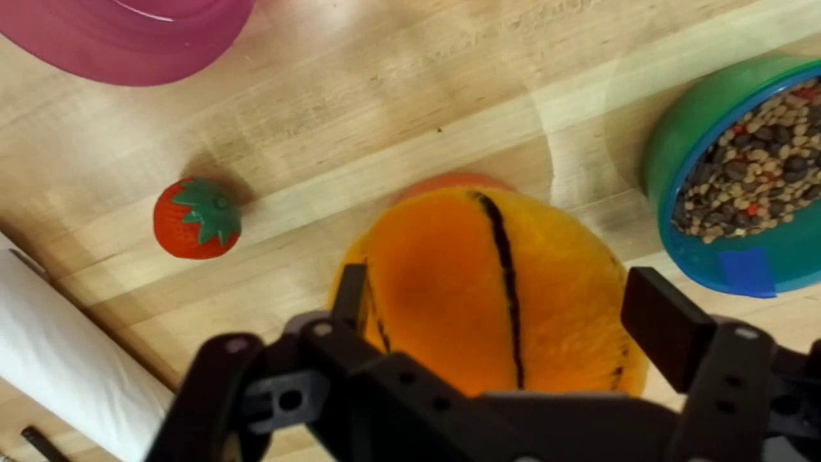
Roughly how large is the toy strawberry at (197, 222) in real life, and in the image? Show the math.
Real size: about 4.2 cm
Opposite edges: (197, 177), (197, 258)
Size in pixels = 258 - 177 = 81 px
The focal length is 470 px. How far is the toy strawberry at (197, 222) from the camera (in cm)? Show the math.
Distance from the camera = focal length * real size / size in pixels = 470 * 4.2 / 81 = 24.4 cm
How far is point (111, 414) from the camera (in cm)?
30.9
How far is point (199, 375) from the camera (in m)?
0.095
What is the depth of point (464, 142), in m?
0.252
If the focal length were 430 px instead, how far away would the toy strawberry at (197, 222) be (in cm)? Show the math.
Distance from the camera = focal length * real size / size in pixels = 430 * 4.2 / 81 = 22.3 cm
